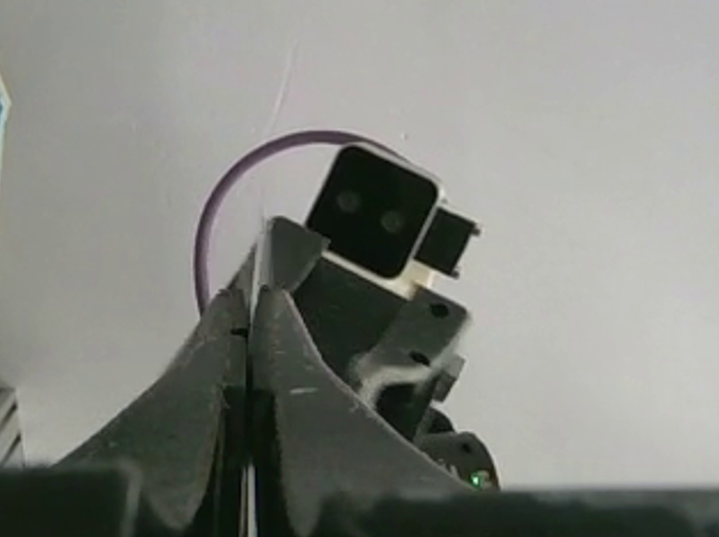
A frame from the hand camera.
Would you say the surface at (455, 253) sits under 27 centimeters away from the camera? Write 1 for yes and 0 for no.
0
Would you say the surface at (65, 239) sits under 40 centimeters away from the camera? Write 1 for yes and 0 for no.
0
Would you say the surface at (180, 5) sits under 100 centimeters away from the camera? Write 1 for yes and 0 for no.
1
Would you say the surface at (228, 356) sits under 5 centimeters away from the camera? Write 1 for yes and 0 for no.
0
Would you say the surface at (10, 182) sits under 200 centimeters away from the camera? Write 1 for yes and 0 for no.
1
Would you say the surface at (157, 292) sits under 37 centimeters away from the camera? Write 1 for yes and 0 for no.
0
